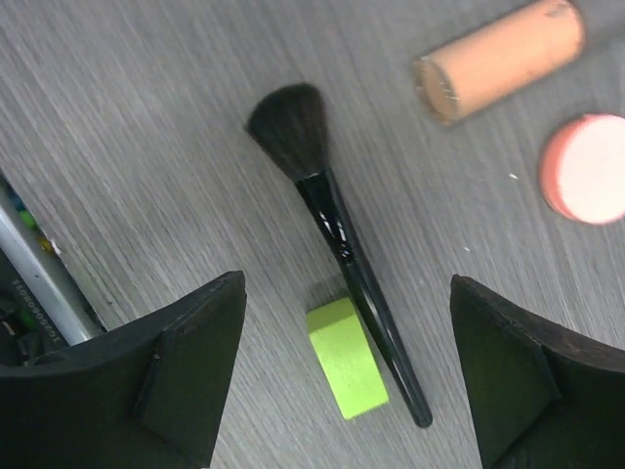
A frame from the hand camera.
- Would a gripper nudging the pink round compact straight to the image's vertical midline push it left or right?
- left
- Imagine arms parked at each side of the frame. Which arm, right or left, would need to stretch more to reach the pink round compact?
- left
